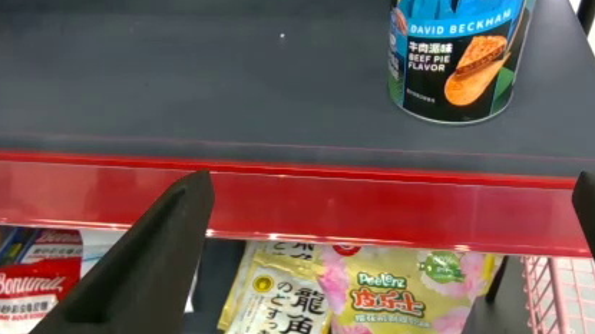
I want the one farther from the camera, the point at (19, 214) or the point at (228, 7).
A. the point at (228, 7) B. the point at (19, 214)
A
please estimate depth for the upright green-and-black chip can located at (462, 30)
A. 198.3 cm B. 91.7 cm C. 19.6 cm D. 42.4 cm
C
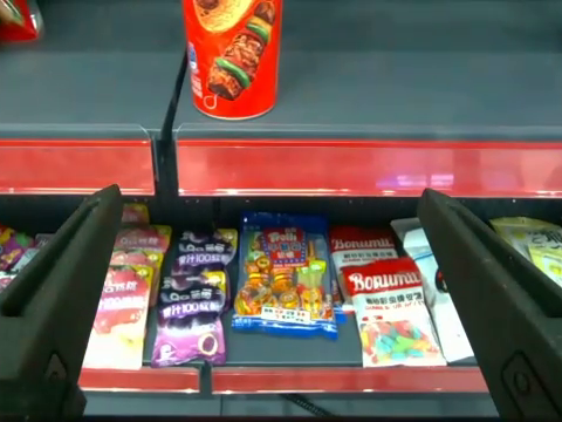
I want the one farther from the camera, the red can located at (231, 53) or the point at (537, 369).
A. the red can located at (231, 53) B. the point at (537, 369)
A
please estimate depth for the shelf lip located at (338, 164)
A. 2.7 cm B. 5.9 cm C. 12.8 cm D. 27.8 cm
D
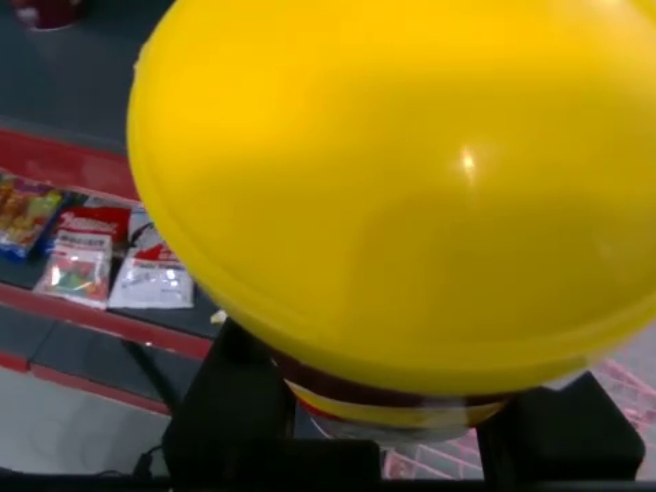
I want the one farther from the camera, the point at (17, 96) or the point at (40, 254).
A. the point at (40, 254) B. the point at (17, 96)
A
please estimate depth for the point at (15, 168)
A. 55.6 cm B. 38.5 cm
B
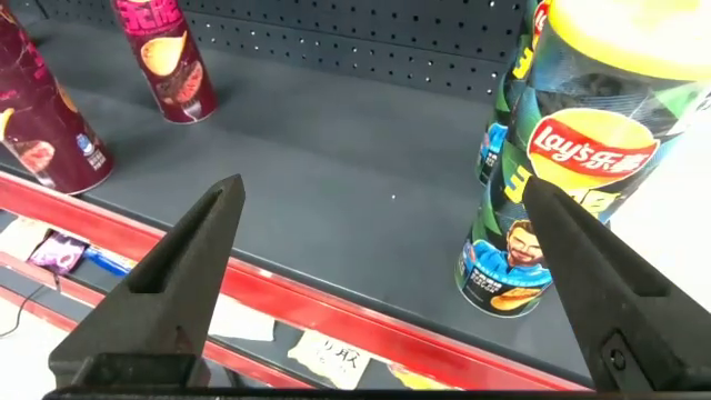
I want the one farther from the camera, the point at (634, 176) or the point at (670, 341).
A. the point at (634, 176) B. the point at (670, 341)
A
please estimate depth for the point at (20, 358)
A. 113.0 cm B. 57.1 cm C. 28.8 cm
A
